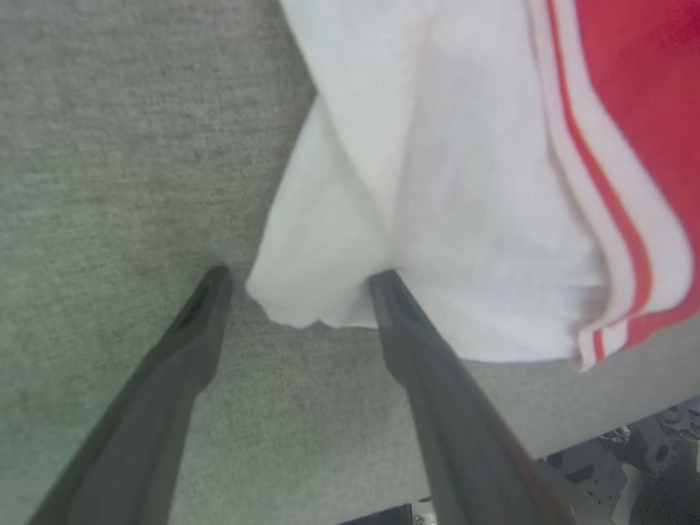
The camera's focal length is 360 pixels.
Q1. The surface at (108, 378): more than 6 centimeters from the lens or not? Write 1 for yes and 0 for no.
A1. 1

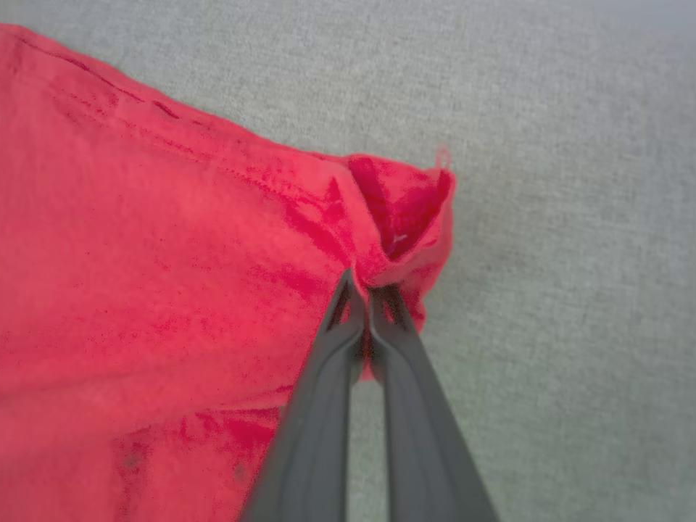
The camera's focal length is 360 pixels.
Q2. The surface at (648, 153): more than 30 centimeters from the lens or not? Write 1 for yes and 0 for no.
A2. 0

